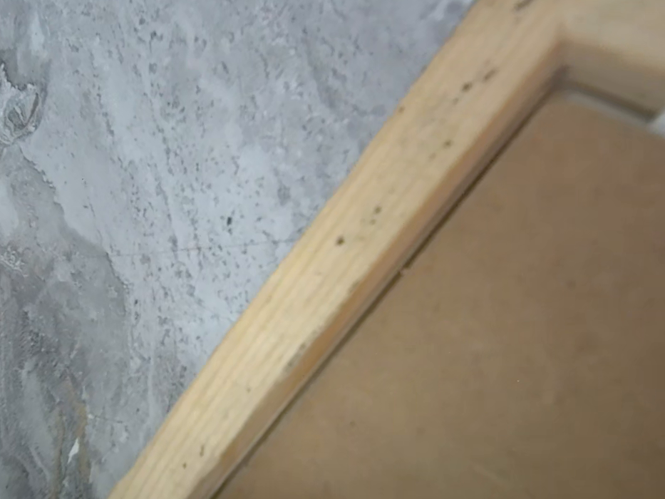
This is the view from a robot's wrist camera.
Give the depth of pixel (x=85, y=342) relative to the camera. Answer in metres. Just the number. 0.128
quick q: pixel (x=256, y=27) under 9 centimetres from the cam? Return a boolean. False
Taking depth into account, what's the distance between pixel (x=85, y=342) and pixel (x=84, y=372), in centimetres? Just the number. 0.9
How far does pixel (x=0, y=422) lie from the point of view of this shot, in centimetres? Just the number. 13.5
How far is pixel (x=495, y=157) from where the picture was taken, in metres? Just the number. 0.090
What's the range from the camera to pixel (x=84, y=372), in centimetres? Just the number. 12.5
